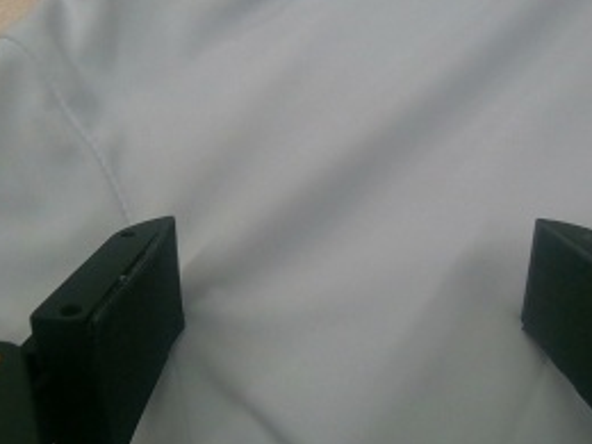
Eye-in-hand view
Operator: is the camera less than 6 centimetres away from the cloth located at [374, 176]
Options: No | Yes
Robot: No
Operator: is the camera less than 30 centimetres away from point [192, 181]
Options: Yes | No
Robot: Yes
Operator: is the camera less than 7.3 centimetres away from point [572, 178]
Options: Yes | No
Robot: No
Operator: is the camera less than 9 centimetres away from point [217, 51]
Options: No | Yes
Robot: No
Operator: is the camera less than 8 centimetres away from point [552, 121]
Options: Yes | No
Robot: No
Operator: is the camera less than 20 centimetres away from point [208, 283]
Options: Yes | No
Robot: Yes
